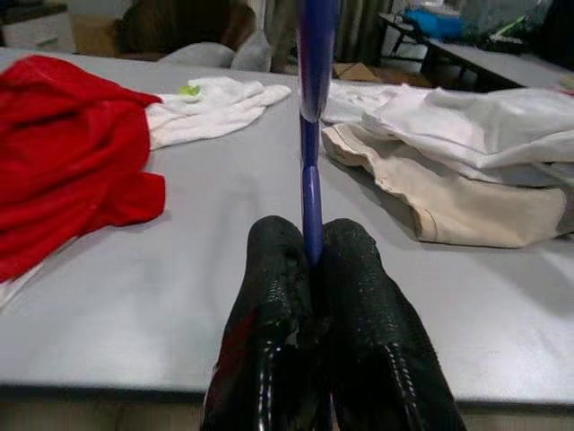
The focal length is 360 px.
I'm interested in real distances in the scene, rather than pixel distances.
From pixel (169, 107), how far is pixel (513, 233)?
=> Estimated: 42.5 cm.
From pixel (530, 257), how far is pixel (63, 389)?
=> They're about 36.4 cm apart.
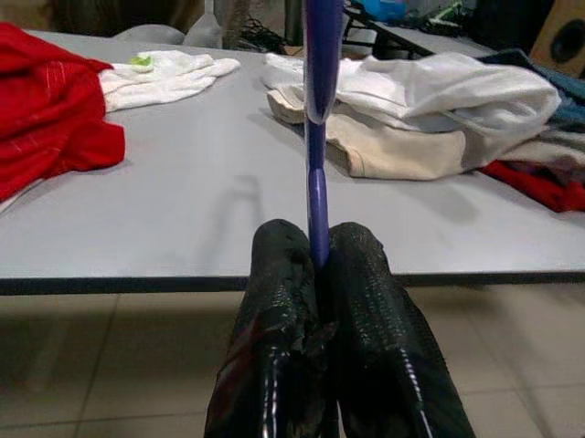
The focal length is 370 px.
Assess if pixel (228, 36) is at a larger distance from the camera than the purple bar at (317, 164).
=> yep
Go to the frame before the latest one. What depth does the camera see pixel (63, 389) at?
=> 19.6 cm or so.
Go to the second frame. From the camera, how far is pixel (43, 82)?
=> 37.4 cm, roughly.
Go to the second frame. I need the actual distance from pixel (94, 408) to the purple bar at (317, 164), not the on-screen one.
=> Just about 95.3 cm.
